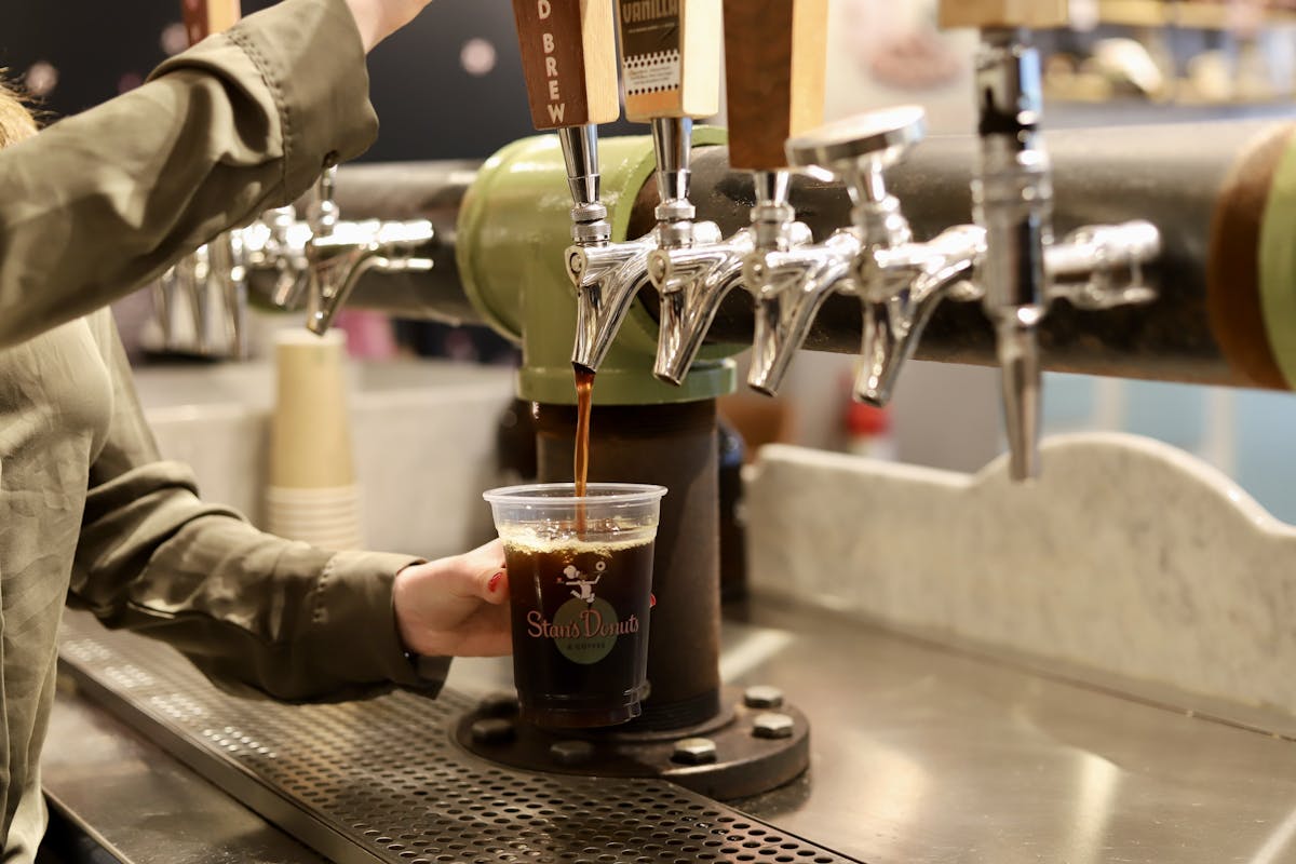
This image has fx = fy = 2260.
### Along the viewing direction, how far away is the metal tap base flange? Give it in centimetres. Format: JSON
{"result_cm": 160}

### how wide would u say the stack of paper cup is
Give it in centimetres. Format: JSON
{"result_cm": 8}

### Which of the chrome beer tap faucet @ [1015, 229] or the stack of paper cup is the shorter distance from the camera? Format: JSON
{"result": "chrome beer tap faucet"}

### Is the chrome beer tap faucet @ [1015, 229]'s width bigger than 8cm? Format: JSON
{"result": false}

### length the stack of paper cup please
Give it in centimetres. Format: JSON
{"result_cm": 23}

### How long is the metal tap base flange physically? Give it in centimetres. Format: JSON
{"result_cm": 25}

### What's the real length of the chrome beer tap faucet @ [1015, 229], longest dimension? Give it in centimetres. Format: JSON
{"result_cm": 24}

